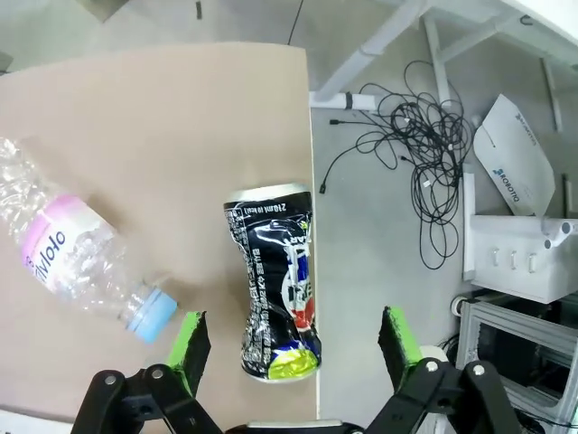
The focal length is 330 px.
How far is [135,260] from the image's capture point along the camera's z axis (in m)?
0.204

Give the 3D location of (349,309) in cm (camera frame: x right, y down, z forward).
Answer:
(22.2, 32.0, 116.8)

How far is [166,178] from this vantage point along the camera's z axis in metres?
0.207

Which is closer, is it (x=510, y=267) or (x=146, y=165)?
(x=146, y=165)

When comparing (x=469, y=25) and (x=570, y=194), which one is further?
(x=570, y=194)

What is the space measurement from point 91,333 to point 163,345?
5.6 centimetres

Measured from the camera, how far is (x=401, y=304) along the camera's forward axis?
1212 millimetres

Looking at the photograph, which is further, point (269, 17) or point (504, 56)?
point (504, 56)

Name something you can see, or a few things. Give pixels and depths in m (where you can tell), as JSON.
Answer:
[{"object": "clear plastic bottle", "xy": [77, 258]}, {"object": "crushed silver can", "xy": [275, 281], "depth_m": 0.176}]

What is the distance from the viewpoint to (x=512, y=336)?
0.953 meters

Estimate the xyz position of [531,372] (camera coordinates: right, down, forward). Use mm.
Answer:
(897, 554, 875)

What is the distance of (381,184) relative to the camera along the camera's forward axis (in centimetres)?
118.5

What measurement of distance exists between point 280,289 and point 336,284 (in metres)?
1.013

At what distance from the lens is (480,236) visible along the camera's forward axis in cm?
119.3

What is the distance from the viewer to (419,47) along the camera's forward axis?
4.008 ft

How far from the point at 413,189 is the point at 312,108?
497mm

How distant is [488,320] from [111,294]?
1.261 metres

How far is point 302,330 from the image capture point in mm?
178
